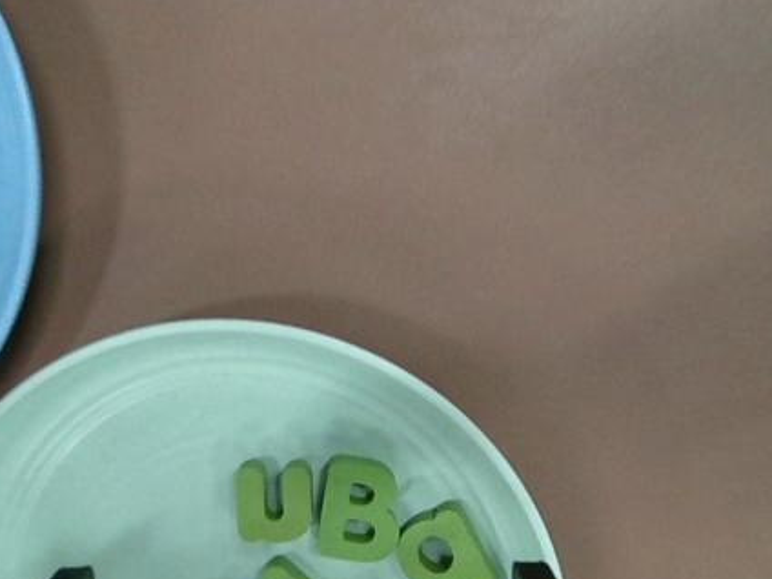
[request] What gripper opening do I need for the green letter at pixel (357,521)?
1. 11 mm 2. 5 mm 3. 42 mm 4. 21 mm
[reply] 4.
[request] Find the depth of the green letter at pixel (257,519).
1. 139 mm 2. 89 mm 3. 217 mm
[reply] 3.
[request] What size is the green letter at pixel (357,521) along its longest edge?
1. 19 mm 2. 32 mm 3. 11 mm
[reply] 2.
